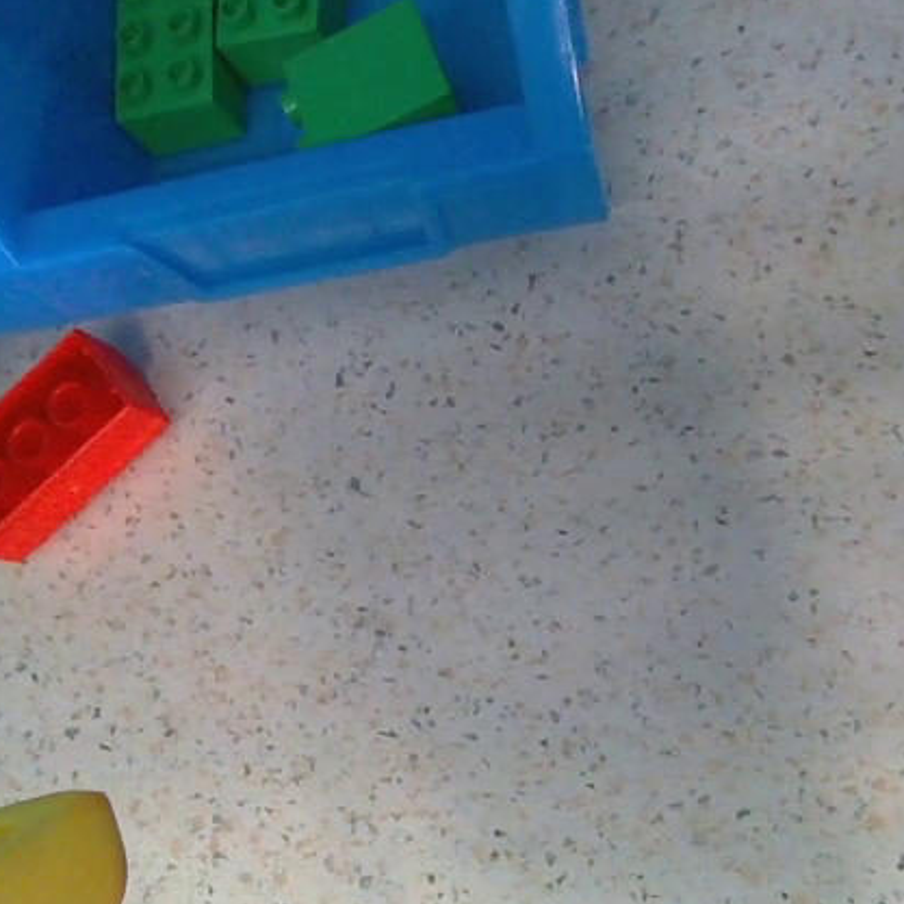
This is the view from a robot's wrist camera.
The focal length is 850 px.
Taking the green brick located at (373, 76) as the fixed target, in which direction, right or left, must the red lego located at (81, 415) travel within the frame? right
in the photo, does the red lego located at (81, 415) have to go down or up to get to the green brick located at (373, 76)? up
